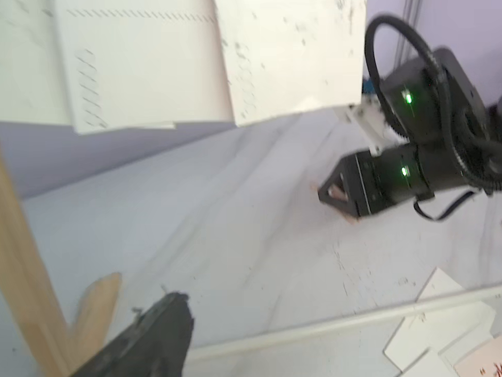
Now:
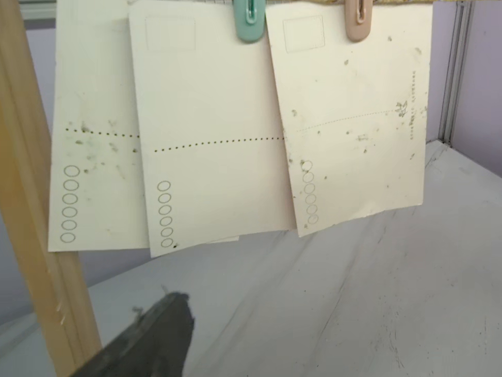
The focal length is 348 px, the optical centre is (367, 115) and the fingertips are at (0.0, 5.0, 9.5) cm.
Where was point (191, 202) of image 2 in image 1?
[118, 79]
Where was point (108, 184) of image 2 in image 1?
[20, 48]
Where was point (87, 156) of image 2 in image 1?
out of view
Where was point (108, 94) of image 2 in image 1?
out of view
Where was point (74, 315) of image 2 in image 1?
out of view
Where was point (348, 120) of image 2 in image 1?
[285, 5]
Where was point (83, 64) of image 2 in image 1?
out of view
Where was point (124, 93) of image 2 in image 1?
out of view
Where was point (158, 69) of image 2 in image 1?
out of view
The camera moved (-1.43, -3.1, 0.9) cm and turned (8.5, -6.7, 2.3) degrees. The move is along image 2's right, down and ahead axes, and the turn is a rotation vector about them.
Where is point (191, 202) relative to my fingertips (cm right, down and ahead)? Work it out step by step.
In image 1: (118, 79)
Lens distortion: small, but non-square pixels can throw off triangulation
Estimated depth ≈ 19.9 cm
Right of the camera ≈ -10.1 cm
Down from the camera ≈ 4.6 cm
From the fingertips = (right, down, depth) − fingertips = (-10.1, 4.6, 19.9) − (0.0, 5.0, 9.5) = (-10.1, -0.4, 10.4) cm
Would the fingertips close on that exact spot? no
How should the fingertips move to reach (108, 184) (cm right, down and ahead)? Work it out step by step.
In image 1: (20, 48)
Lens distortion: small, but non-square pixels can throw off triangulation
Estimated depth ≈ 18.0 cm
Right of the camera ≈ -13.4 cm
Down from the camera ≈ 3.4 cm
From the fingertips = (right, down, depth) − fingertips = (-13.4, 3.4, 18.0) − (0.0, 5.0, 9.5) = (-13.4, -1.6, 8.5) cm
Would the fingertips close on that exact spot? no
